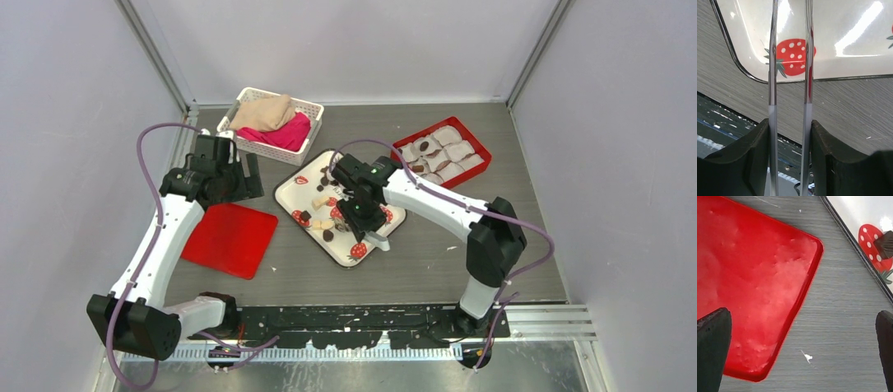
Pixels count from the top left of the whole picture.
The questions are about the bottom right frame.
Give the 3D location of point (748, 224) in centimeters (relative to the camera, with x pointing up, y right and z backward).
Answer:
(8.0, -5.3, -30.6)

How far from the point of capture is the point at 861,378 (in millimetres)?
384

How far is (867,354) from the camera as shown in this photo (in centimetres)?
37.3

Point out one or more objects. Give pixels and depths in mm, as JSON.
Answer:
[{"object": "chocolate", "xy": [888, 244], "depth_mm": 314}]

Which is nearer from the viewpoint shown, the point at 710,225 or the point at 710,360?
the point at 710,360

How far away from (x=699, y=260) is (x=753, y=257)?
6.1cm

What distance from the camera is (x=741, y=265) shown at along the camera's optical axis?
1.046 feet

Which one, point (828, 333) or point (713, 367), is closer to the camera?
point (713, 367)

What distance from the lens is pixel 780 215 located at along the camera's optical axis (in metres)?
0.31

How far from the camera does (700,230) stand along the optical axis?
30.3 centimetres

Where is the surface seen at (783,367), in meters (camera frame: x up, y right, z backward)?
(-0.097, -0.015, -0.365)

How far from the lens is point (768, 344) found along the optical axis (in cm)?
35.1

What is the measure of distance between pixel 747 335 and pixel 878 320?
22.9 centimetres

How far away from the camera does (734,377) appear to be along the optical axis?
13.86 inches

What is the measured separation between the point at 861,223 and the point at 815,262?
0.07m

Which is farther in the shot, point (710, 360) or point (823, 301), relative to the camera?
point (823, 301)

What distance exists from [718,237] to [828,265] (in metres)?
0.13

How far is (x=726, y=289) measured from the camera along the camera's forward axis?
325 mm
